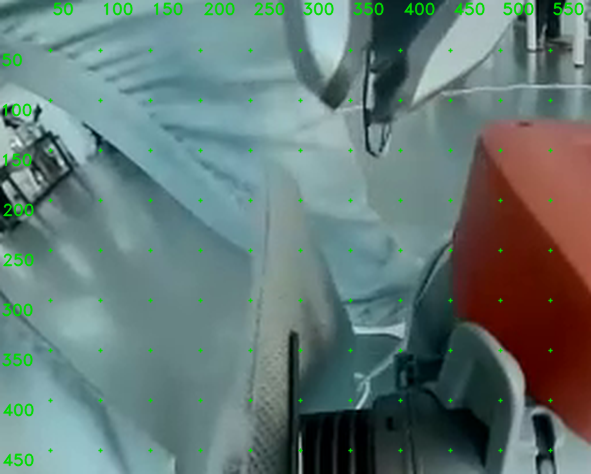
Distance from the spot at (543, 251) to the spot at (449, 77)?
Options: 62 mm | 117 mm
62 mm
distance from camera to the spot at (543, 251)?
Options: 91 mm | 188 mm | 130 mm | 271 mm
91 mm
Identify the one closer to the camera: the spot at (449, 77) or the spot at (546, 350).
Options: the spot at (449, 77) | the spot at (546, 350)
the spot at (546, 350)
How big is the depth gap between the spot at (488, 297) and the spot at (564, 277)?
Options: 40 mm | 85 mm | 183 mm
40 mm
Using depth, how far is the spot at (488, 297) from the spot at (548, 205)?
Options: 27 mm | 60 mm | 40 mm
40 mm
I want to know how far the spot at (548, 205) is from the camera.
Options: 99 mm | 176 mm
99 mm
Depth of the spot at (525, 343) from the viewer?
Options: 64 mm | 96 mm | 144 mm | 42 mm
96 mm
